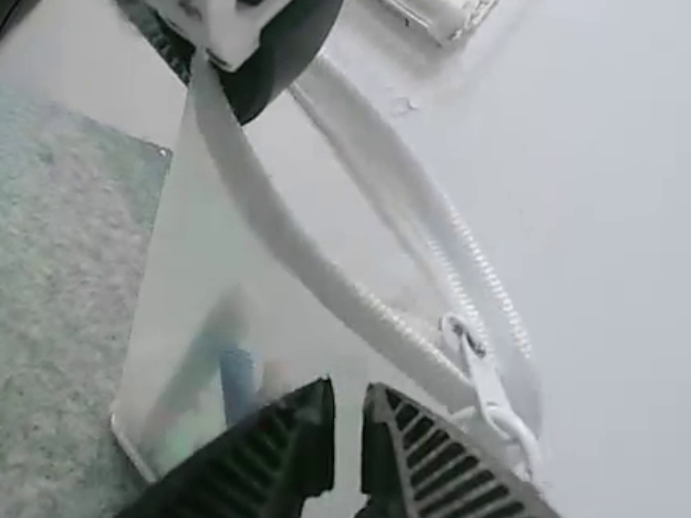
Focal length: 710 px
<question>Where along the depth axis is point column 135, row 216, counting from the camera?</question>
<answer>Approximately 50.5 centimeters.</answer>
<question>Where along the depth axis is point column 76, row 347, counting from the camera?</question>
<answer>Approximately 34.7 centimeters.</answer>
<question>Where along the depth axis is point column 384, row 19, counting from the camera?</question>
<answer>Approximately 60.8 centimeters.</answer>
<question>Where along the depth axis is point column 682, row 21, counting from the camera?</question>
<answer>Approximately 46.8 centimeters.</answer>
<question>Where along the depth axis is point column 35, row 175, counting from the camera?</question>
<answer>Approximately 45.6 centimeters.</answer>
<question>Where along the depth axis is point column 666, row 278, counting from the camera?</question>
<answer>Approximately 43.0 centimeters.</answer>
